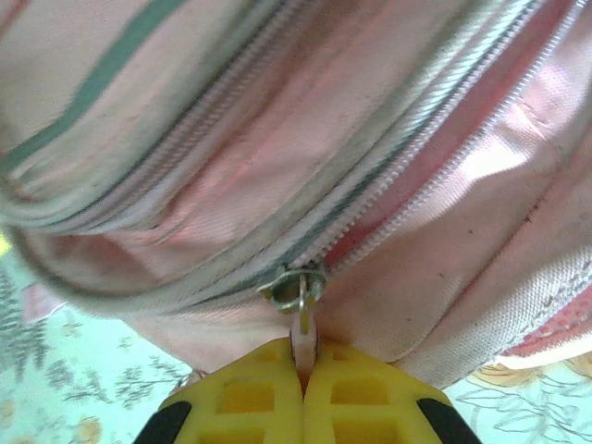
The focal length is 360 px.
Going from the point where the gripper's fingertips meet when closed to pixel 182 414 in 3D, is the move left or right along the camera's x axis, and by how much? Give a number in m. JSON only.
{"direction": "left", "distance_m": 0.021}

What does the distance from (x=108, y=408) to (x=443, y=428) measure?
228 millimetres

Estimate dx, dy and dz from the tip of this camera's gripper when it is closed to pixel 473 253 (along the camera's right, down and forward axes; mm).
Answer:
(52, -26, 17)

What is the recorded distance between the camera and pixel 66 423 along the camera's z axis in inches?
8.83

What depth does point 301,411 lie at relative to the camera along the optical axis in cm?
6.1

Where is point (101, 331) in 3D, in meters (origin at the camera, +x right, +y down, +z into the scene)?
(-0.128, 0.071, 0.231)

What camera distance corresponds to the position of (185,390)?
0.068 m

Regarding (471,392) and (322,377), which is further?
(471,392)

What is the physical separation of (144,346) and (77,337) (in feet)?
0.185

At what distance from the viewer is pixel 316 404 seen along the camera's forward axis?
0.204 feet

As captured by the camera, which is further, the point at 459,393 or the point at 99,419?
the point at 99,419

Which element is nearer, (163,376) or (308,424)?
(308,424)

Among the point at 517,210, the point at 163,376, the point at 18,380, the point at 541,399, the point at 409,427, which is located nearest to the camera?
the point at 409,427

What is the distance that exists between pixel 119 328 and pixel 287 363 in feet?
0.626

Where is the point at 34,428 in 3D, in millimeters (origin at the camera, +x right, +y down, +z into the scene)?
(-171, 134, 231)

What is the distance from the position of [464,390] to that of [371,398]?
0.114 meters

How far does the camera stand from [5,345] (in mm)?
256

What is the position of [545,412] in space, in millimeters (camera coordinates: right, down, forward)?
(103, 80, 150)

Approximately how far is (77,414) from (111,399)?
0.028 meters

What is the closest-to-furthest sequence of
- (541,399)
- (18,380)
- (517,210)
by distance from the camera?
(517,210) → (541,399) → (18,380)

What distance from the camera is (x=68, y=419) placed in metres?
0.224

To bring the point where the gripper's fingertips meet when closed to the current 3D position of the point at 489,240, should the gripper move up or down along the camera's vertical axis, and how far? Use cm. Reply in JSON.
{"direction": "up", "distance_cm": 3.0}

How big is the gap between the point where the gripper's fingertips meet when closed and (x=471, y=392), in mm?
108

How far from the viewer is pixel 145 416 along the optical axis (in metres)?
0.208

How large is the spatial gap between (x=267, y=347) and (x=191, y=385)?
0.021 metres

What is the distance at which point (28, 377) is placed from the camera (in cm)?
24.2

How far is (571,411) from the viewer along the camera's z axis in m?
0.147
